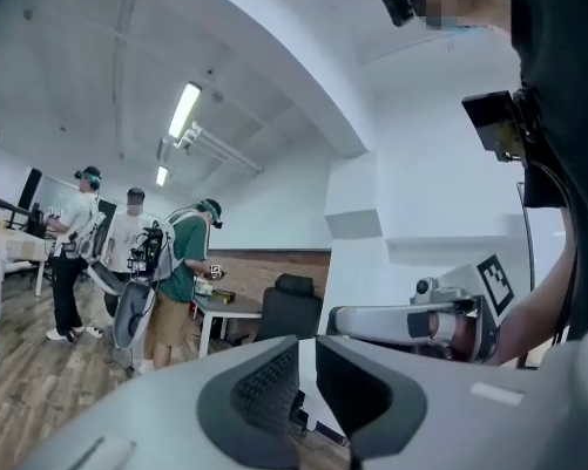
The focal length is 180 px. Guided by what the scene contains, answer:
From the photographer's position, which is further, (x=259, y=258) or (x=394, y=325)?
(x=259, y=258)

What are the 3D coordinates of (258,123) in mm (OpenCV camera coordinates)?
(-532, -1655, 2422)

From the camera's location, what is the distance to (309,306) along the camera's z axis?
1.406 metres

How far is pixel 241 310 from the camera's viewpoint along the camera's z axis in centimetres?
153.0

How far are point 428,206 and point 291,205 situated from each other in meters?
1.394

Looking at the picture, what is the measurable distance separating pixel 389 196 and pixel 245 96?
7.150 feet

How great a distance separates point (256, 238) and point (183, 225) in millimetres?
1213

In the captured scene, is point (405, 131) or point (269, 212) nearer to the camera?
point (405, 131)

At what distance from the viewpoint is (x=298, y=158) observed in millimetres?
2298

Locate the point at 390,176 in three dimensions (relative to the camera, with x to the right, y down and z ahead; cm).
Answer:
(73.4, -46.7, 124.0)

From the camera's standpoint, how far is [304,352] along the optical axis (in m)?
0.724

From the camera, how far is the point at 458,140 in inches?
36.18

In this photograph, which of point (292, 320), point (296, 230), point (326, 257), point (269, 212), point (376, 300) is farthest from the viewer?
point (269, 212)

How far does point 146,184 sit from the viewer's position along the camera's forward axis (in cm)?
411.9

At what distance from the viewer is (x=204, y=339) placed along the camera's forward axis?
1.221 meters

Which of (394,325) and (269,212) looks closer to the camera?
(394,325)

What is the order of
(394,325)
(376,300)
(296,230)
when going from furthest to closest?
(296,230) > (376,300) > (394,325)

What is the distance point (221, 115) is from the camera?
236.9 cm

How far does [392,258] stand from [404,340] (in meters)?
1.223

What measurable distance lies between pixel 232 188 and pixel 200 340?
9.465 ft

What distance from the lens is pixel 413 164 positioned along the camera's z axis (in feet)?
3.704

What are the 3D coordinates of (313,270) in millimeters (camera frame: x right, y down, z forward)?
(191, 338, 1670)

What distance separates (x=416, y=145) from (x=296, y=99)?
3.162ft
